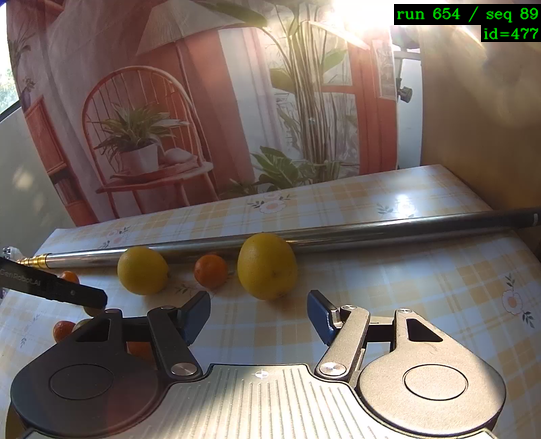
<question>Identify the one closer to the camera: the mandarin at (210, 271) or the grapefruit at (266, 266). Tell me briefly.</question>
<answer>Going with the grapefruit.</answer>
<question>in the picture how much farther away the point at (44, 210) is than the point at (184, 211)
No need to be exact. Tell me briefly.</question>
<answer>527 millimetres farther.</answer>
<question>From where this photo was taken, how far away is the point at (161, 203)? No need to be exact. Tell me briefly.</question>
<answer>Approximately 765 millimetres.</answer>
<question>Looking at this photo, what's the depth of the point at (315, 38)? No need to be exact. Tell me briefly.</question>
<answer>Its depth is about 412 millimetres.</answer>
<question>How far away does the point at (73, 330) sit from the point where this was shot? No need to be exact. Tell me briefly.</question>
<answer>206 millimetres, roughly.</answer>
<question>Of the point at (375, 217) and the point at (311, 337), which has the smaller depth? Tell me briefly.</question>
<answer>The point at (311, 337), it seems.</answer>
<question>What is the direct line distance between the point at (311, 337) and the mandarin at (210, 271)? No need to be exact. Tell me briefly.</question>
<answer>approx 117 millimetres</answer>
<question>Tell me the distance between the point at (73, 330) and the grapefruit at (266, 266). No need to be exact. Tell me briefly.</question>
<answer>Estimated: 223 millimetres.</answer>
